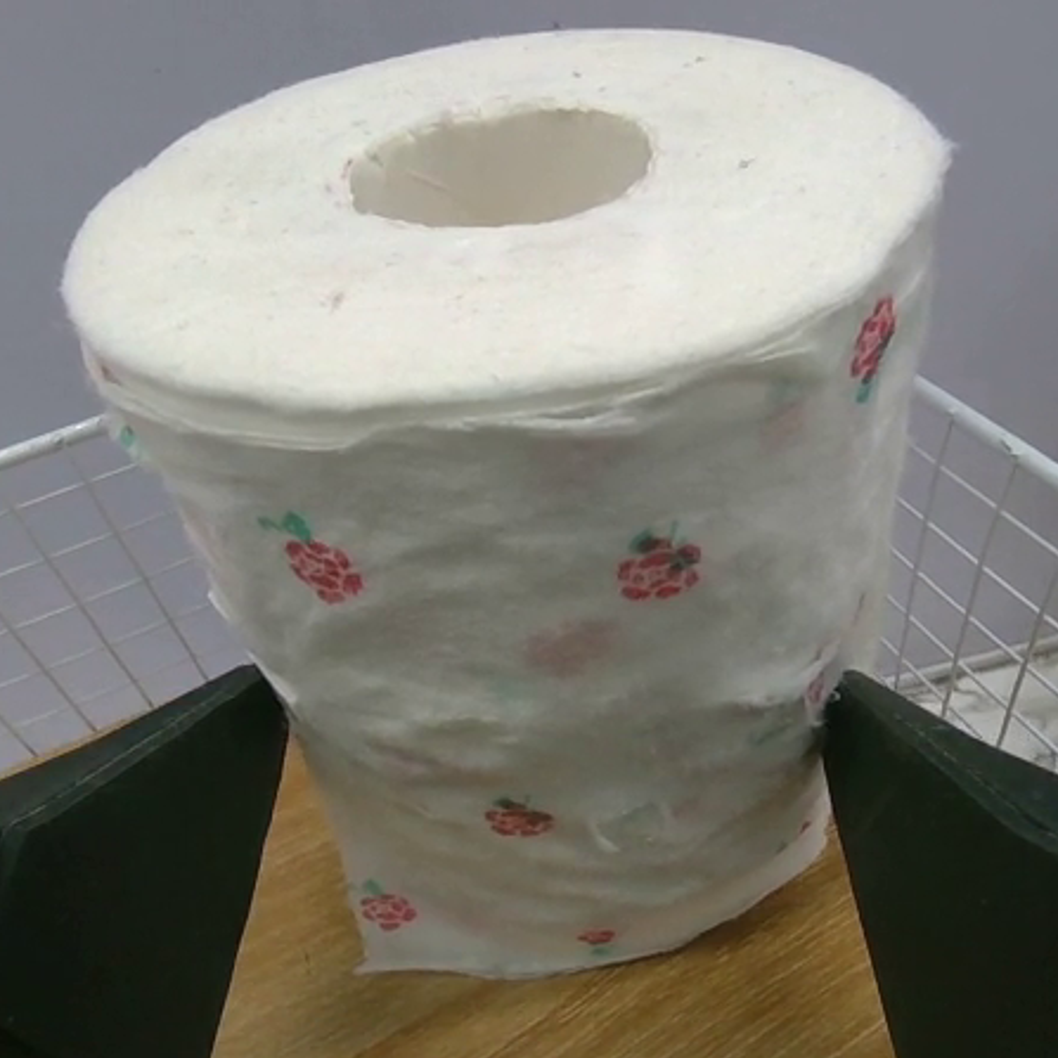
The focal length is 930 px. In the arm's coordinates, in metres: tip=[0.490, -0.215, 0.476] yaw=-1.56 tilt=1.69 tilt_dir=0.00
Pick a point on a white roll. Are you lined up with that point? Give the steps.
White roll: at (505, 349)
Where the gripper would land if lowered straight down: (541, 696)
Offset right in the picture ≈ 0.006 m (as if seen from straight overhead; perspective puts the point's pixel left of the landing spot)
Offset up in the picture ≈ -0.024 m (as if seen from straight overhead; perspective puts the point's pixel above the landing spot)
Picture right, in the arm's axes = (cos(yaw), sin(yaw)) = (cos(-1.56), sin(-1.56)) = (0.011, -1.000)
Picture up, in the arm's axes = (-sin(yaw), cos(yaw)) = (1.000, 0.011)
Move = offset right × picture right + offset up × picture up = 0.006 × (0.011, -1.000) + (-0.024) × (1.000, 0.011) = (-0.024, -0.006) m
Target = tip + move = (0.490, -0.215) + (-0.024, -0.006) = (0.466, -0.221) m
Length of the move = √((-0.024)² + (-0.006)²) = 0.025 m
Lined up (within 0.02 m)? 0.025 ≥ 0.02, so no
